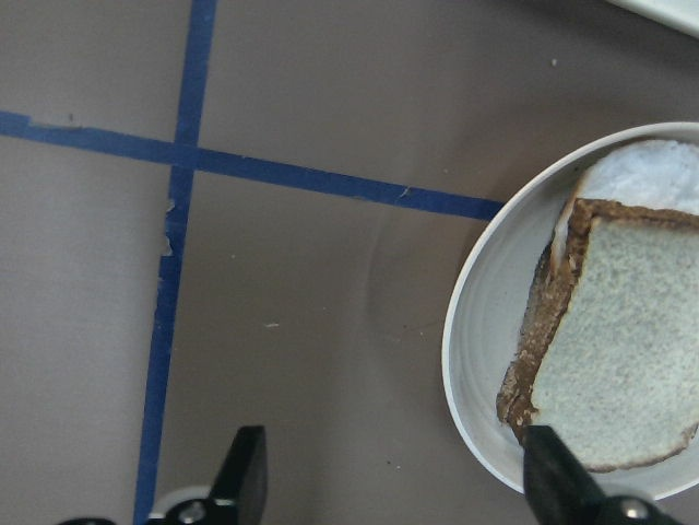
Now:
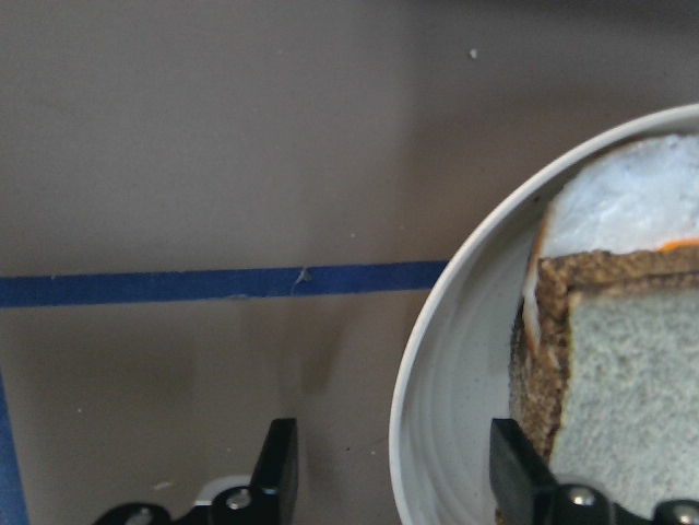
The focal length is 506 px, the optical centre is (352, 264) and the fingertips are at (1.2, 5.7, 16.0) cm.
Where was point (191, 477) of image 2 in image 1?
[294, 321]
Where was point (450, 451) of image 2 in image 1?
[477, 341]
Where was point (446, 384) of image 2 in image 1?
[486, 289]
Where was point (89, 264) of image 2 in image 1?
[268, 153]
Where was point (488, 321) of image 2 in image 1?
[523, 251]
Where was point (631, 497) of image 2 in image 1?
[600, 379]
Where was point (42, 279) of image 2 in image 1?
[233, 156]
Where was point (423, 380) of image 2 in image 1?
[471, 283]
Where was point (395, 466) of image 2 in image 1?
[446, 340]
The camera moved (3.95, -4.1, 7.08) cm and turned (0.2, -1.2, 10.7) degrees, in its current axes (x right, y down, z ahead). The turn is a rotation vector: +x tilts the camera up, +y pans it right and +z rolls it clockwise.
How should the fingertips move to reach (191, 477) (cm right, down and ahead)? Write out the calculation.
Same point in image 1: (294, 321)
Lens distortion: small
Without the rotation = (294, 321) rotated by (-0.2, 1.2, -10.7) degrees = (316, 331)
Disparity in y = 331 - 477 = -146 px
Pixels from centre = 331 - 264 = 67 px
Depth = (focal length · move down - pixels from centre · move ahead) / disparity = (506 · (-4.1) - 67 · 7.08) / (-146) = (-2074.6 - 474.36) / (-146) = -2548.96 / (-146) = 17.5 cm
Right of the camera = (x - centre x) · depth / focal length = (191 - 352) · 17.5 / 506 = -5.6 cm
Down from the camera = (y - centre y) · depth / focal length = (477 - 264) · 17.5 / 506 = 7.4 cm
From the fingertips = (right, down, depth) - fingertips = (-5.6, 7.4, 17.5) - (1.2, 5.7, 16.0) = (-6.8, 1.7, 1.5) cm
Between the fingers? no
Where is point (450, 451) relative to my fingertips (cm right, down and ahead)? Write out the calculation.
Same point in image 1: (477, 341)
Lens distortion: small
Without the rotation = (477, 341) rotated by (-0.2, 1.2, -10.7) degrees = (501, 318)
Disparity in y = 318 - 451 = -133 px
Pixels from centre = 318 - 264 = 54 px
Depth = (focal length · move down - pixels from centre · move ahead) / disparity = (506 · (-4.1) - 54 · 7.08) / (-133) = (-2074.6 - 382.32) / (-133) = -2456.92 / (-133) = 18.5 cm
Right of the camera = (x - centre x) · depth / focal length = (450 - 352) · 18.5 / 506 = 3.6 cm
Down from the camera = (y - centre y) · depth / focal length = (451 - 264) · 18.5 / 506 = 6.8 cm
From the fingertips = (right, down, depth) - fingertips = (3.6, 6.8, 18.5) - (1.2, 5.7, 16.0) = (2.4, 1.1, 2.5) cm
Between the fingers? no
